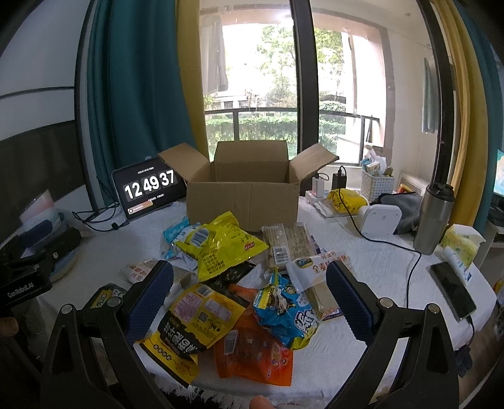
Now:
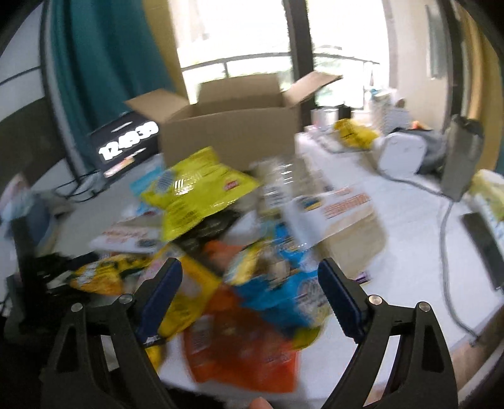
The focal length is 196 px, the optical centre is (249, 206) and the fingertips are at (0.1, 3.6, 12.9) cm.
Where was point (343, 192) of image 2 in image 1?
[329, 255]
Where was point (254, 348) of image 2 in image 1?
[265, 353]
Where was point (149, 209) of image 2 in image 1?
[178, 255]
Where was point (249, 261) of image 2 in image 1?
[265, 297]
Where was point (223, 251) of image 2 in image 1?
[244, 291]
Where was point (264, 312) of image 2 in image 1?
[273, 328]
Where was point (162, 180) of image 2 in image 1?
[197, 235]
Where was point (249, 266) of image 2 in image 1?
[264, 300]
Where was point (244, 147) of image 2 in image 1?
[257, 213]
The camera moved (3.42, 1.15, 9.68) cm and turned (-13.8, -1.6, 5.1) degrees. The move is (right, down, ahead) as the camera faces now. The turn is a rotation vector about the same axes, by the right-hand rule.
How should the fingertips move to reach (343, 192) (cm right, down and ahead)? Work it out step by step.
In image 1: (329, 255)
Lens distortion: too large to triangulate
Depth ≈ 19.9 cm
Right of the camera ≈ 10.4 cm
Down from the camera ≈ -1.6 cm
Offset = (right, down, depth) - fingertips = (10.4, -1.6, 19.9) - (0.1, 3.6, 12.9) = (10.3, -5.2, 7.0) cm
Between the fingers? no
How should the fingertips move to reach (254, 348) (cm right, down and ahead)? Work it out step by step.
In image 1: (265, 353)
Lens distortion: too large to triangulate
Depth ≈ 13.2 cm
Right of the camera ≈ 0.5 cm
Down from the camera ≈ 11.8 cm
Offset = (right, down, depth) - fingertips = (0.5, 11.8, 13.2) - (0.1, 3.6, 12.9) = (0.4, 8.2, 0.3) cm
Between the fingers? no
